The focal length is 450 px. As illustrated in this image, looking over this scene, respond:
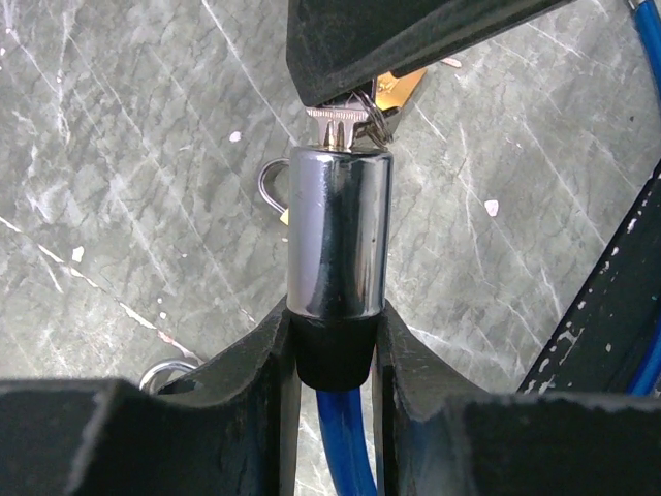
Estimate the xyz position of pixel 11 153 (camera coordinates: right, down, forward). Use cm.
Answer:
(-18.5, -5.5, 27.1)

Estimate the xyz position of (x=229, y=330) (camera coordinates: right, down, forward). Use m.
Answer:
(-0.057, 0.047, 0.259)

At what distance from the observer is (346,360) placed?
0.379 feet

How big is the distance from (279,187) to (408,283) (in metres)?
0.10

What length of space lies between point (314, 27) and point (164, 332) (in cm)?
21.1

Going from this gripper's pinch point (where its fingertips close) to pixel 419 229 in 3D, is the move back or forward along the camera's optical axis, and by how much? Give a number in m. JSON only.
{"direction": "forward", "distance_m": 0.115}

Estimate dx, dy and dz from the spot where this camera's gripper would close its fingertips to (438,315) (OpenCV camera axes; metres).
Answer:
(0.060, 0.021, 0.110)

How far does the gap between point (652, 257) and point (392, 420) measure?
27.2 cm

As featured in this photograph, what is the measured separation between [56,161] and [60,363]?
0.381 ft

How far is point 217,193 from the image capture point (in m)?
0.27

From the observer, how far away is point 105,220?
0.27 m

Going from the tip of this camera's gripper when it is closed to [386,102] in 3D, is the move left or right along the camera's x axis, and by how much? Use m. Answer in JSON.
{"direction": "right", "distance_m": 0.029}

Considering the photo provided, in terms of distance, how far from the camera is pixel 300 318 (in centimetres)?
11.9

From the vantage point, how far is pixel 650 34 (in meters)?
0.27

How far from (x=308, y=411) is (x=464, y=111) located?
20.3cm

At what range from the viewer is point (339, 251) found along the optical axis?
11.0cm

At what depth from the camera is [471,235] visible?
0.26 metres

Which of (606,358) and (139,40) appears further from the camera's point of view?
(139,40)

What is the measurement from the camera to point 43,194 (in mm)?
268

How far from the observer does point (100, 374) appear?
25.8cm

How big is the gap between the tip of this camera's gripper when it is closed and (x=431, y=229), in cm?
13.2

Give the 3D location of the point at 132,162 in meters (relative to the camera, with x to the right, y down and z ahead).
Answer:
(-0.116, -0.050, 0.270)
